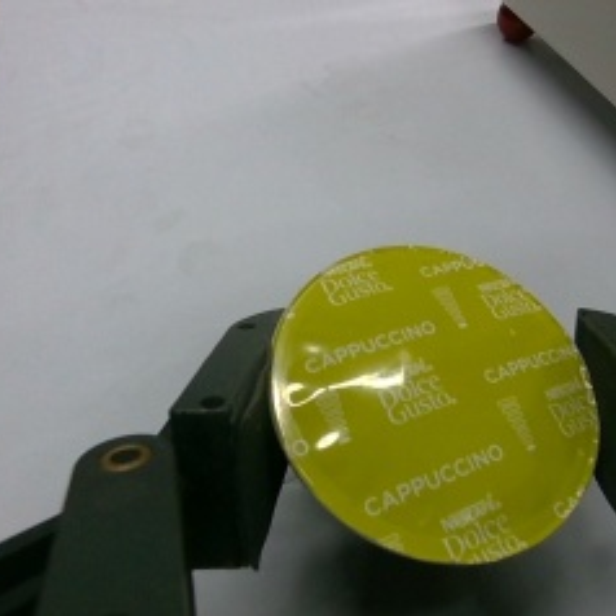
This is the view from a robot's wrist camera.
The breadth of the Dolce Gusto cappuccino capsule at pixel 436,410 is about 4.8 centimeters.
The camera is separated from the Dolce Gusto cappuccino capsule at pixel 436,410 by 8.1 centimeters.
